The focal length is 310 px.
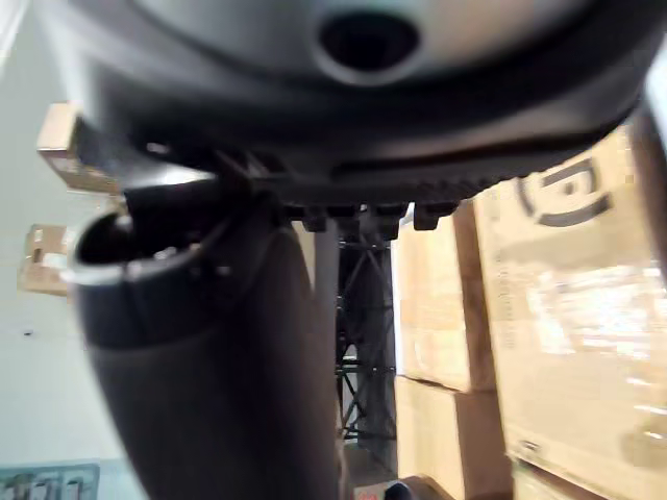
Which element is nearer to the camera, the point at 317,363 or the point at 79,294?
the point at 79,294

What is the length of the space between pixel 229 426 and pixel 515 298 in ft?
0.796

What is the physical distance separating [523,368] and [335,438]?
0.700ft

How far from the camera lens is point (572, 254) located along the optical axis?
0.664ft

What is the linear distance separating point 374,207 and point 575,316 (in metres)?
0.175

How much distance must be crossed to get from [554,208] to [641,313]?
7.9cm

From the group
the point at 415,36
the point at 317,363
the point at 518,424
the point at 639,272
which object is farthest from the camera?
the point at 518,424

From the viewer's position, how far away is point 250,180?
0.065 m

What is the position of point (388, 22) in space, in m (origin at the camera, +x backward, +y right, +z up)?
(-0.044, 0.007, 0.033)

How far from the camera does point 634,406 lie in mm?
171

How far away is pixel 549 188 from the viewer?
216 mm

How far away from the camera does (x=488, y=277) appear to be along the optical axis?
0.876 feet

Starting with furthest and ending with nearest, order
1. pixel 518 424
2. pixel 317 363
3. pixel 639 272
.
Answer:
pixel 518 424, pixel 639 272, pixel 317 363

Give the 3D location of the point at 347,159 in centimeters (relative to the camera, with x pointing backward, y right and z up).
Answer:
(-6.2, 0.2, 1.9)

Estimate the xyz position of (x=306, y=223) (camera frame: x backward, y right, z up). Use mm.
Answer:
(-105, -11, 11)

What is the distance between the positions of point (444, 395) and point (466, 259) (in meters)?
0.141

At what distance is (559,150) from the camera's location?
61 millimetres

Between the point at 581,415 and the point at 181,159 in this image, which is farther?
the point at 581,415

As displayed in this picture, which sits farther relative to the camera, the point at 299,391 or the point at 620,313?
the point at 620,313

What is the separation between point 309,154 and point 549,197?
0.711 ft

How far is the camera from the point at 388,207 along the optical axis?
111 mm

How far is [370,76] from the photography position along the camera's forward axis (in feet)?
0.161

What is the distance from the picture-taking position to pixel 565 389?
206 mm
